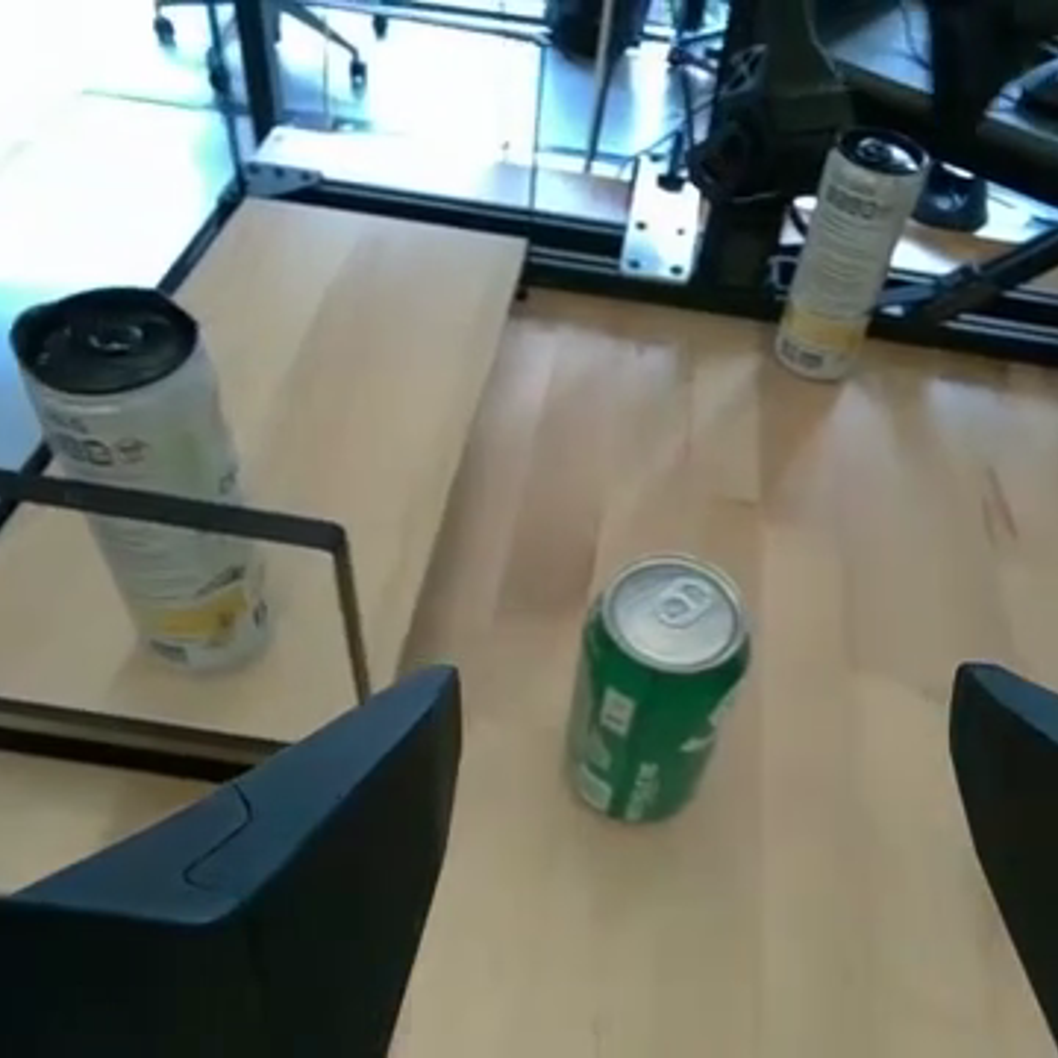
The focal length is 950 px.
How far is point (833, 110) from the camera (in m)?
0.591
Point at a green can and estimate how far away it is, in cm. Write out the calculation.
Position in the image: (668, 627)
Edges: (583, 659), (722, 716)
Size in the image = sqrt((722 - 583)^2 + (716 - 659)^2) = 150 px
Real size ≈ 5.6 cm
Distance = focal length * real size / size in the image = 950 * 5.6 / 150 = 35.5 cm
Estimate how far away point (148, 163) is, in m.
2.428
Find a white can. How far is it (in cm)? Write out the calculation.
Position in the image: (871, 171)
Edges: (807, 373), (887, 134)
Size in the image = sqrt((887 - 807)^2 + (373 - 134)^2) = 252 px
Real size ≈ 15.8 cm
Distance = focal length * real size / size in the image = 950 * 15.8 / 252 = 59.6 cm
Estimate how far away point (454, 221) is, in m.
0.730
